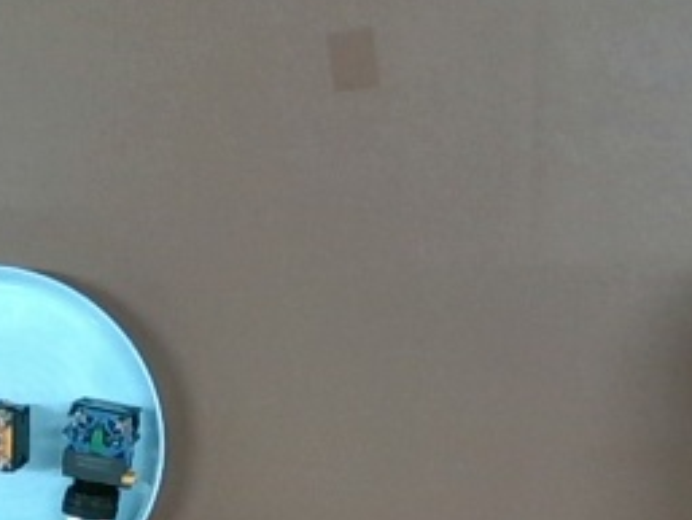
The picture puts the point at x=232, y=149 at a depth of 55.7 cm.
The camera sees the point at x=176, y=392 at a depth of 56.0 cm.
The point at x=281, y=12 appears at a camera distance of 55.6 cm.
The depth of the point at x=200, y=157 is 55.7 cm.
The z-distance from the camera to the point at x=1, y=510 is 55.9 cm.
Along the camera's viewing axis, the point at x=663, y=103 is 55.4 cm out.
